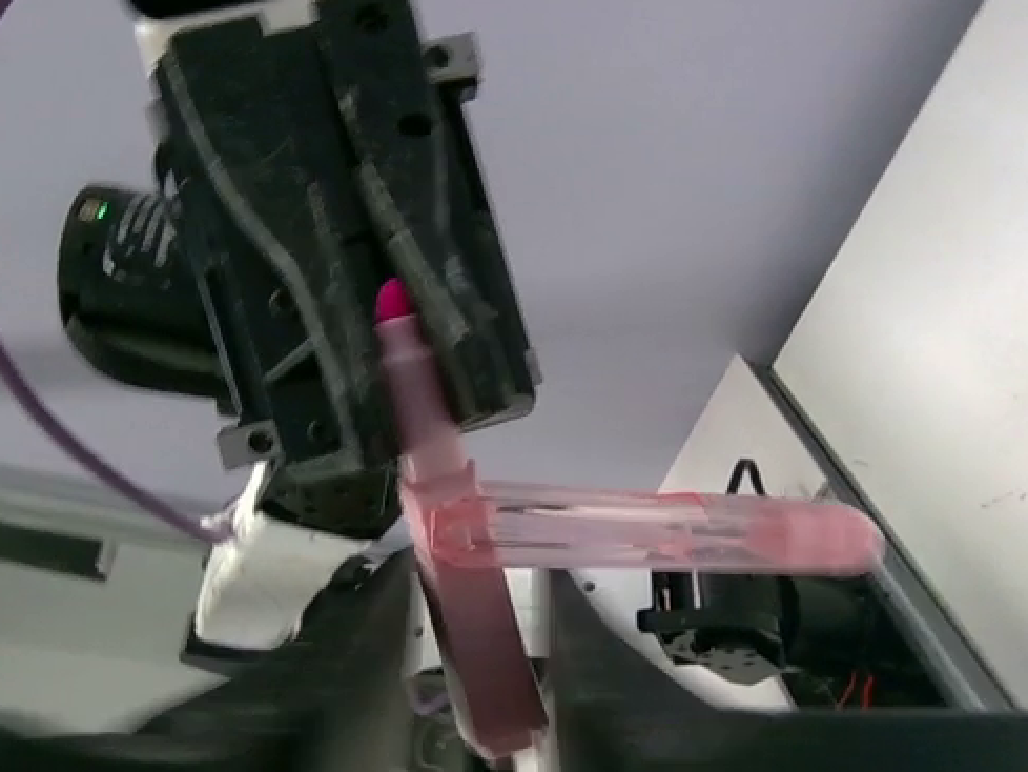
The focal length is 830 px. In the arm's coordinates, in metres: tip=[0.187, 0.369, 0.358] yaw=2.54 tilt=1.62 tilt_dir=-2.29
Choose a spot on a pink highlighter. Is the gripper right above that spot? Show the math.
Pink highlighter: pixel (474, 529)
Where the gripper would land: right of the picture
Error right in the picture ≈ 0.021 m, after correcting for the viewing angle (in raw pixels, the point is left of the landing spot)
Error up in the picture ≈ -0.010 m
Picture right, in the arm's axes = (cos(yaw), sin(yaw)) = (cos(2.54), sin(2.54)) = (-0.824, 0.566)
Picture up, in the arm's axes = (-sin(yaw), cos(yaw)) = (-0.566, -0.824)
Move = error right · picture right + error up · picture up = 0.021 · (-0.824, 0.566) + (-0.010) · (-0.566, -0.824) = (-0.012, 0.020) m
Target = tip + move = (0.187, 0.369) + (-0.012, 0.020) = (0.175, 0.389) m
Length of the move = √((-0.012)² + 0.020²) = 0.023 m
Lined up (within 0.02 m)? 0.023 ≥ 0.02, so no
